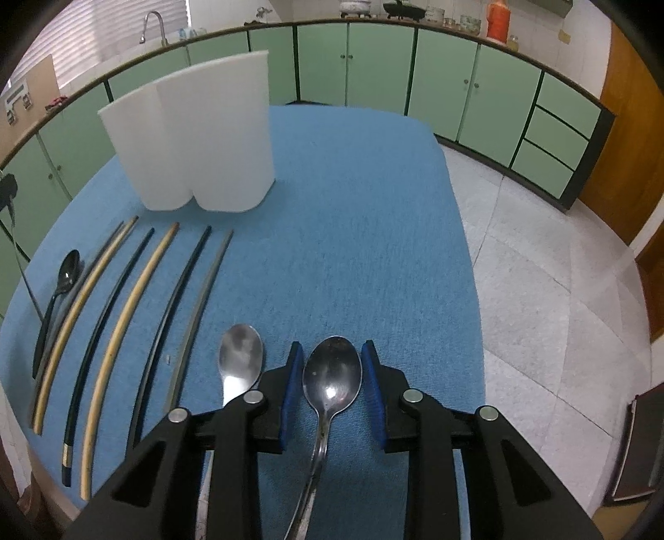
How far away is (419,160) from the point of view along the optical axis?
0.249 metres

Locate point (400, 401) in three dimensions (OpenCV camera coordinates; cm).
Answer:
(2.3, 3.9, 7.6)

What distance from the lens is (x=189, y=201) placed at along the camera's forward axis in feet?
0.690

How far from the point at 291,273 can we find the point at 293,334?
1.66 inches

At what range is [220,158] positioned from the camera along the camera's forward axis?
152mm

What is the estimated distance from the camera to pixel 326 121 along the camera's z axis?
0.311 m

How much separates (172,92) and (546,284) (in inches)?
47.77

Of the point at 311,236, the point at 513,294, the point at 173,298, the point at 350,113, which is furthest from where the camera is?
the point at 513,294

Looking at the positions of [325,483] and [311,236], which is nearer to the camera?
[325,483]

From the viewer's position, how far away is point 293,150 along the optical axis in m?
0.257

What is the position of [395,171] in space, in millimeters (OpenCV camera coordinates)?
(63, -111, 233)

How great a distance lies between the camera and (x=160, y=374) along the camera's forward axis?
122 mm

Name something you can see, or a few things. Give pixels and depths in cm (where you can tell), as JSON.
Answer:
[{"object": "upright white two-compartment holder", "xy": [199, 137], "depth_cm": 13.6}, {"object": "black spoon", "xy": [68, 268]}]

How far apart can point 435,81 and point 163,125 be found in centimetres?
160.4

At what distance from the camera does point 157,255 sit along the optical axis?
16.6 cm

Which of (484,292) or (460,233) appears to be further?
(484,292)

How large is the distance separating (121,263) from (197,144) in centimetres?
12.6

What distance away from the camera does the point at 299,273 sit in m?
0.163
